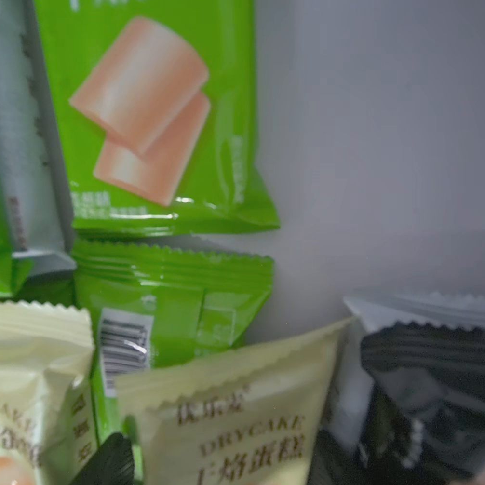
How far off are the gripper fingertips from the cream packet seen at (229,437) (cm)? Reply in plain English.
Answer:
The Euclidean distance from the gripper fingertips to the cream packet seen at (229,437) is 2.5 cm.
